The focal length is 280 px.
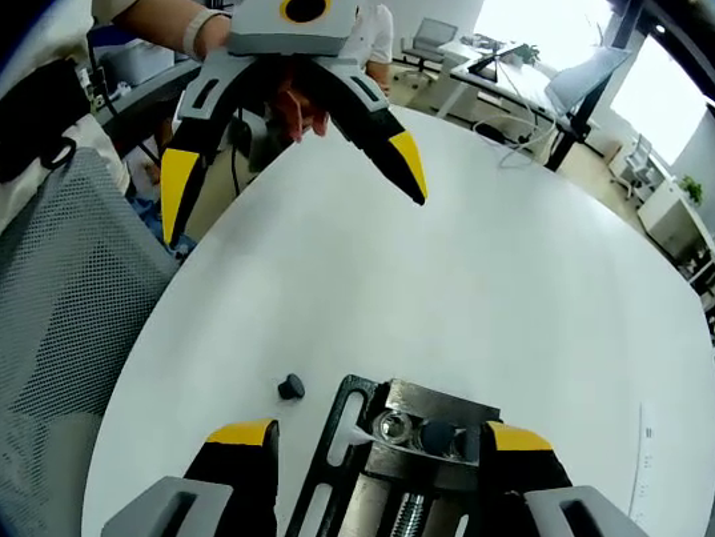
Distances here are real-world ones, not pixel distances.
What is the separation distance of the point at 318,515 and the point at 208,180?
5.352 ft

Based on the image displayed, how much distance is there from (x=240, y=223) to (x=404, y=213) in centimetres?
17.9

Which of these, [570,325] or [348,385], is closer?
[348,385]

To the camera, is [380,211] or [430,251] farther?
[380,211]

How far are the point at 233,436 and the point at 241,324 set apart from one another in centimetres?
14.5

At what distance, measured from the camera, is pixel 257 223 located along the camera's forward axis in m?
0.28

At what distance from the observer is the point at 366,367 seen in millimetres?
207

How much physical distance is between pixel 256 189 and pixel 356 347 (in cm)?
21.5

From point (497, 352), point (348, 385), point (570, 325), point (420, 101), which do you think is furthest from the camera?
point (420, 101)

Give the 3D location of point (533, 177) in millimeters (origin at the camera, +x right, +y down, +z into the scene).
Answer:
(323, -176, 432)

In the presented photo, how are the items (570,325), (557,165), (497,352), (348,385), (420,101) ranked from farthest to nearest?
(420,101) → (557,165) → (570,325) → (497,352) → (348,385)

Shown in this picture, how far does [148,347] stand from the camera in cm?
18.9

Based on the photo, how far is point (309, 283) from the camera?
245 mm

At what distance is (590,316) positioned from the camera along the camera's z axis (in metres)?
0.26

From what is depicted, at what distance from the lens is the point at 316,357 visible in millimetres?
207

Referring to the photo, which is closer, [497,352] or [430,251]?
[497,352]

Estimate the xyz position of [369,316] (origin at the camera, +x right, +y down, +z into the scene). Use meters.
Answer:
(0.010, 0.040, 0.233)

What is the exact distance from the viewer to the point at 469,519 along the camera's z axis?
133 mm

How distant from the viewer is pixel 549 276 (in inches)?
11.43

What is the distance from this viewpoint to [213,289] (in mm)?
229

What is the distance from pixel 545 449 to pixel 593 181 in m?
4.06

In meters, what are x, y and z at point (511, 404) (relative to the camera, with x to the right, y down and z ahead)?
(0.134, 0.117, 0.197)

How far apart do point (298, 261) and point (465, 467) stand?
0.21m
